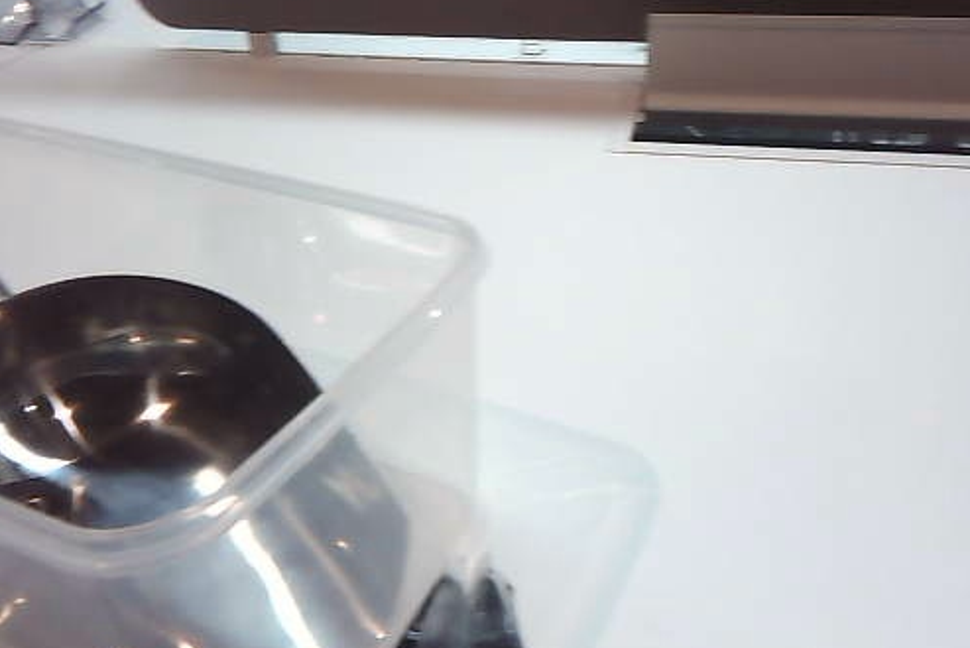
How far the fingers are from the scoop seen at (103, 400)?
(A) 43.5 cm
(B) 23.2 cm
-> (B)
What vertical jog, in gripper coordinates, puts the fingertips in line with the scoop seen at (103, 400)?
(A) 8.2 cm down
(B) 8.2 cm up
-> (A)
